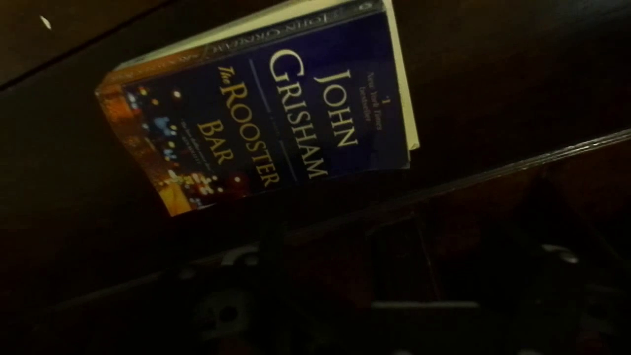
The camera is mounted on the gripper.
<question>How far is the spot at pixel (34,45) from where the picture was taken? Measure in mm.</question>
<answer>270</answer>
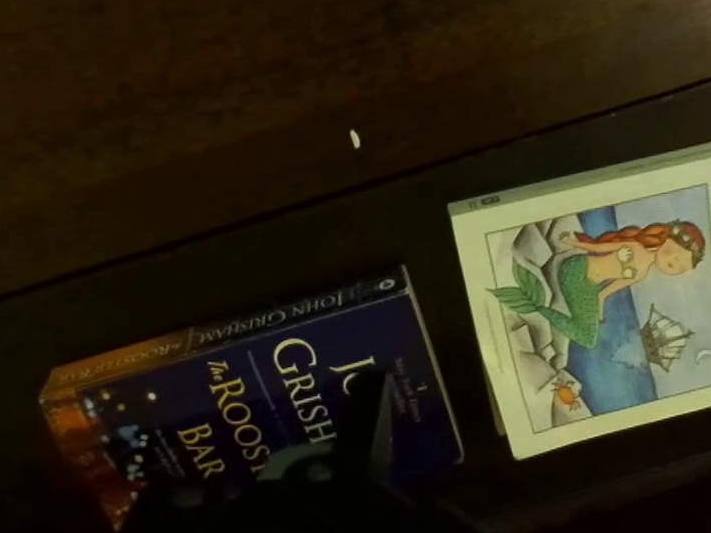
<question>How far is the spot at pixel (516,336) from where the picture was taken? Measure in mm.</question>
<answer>348</answer>
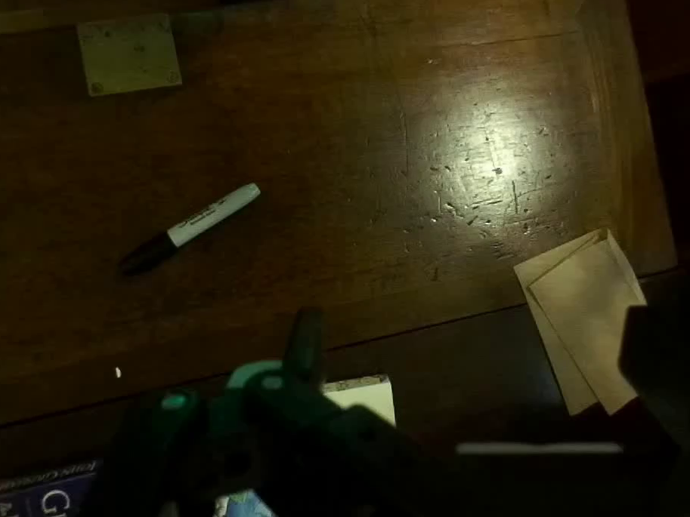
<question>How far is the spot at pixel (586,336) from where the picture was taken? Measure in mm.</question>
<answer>549</answer>
